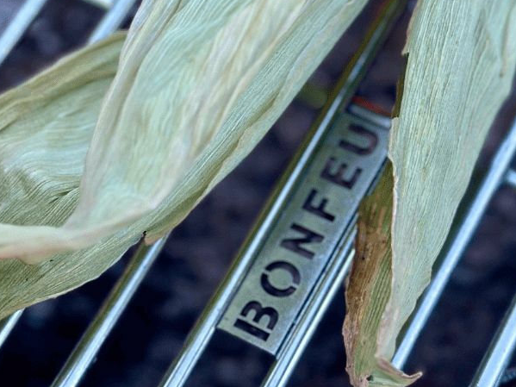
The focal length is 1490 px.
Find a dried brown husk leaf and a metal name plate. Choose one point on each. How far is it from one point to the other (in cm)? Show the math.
Dried brown husk leaf: pixel (223, 55), depth ≈ 34.8 cm
Metal name plate: pixel (307, 229), depth ≈ 41.0 cm
Offset in the image plane ≈ 5.4 cm
Depth offset = 41.0 - 34.8 = 6.2 cm
Total distance = sqrt(offset in the image plane^2 + depth offset^2) = sqrt(5.4^2 + 6.2^2) = 8.2 cm
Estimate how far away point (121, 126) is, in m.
0.35
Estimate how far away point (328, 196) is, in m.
0.42
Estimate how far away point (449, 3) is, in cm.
38.4
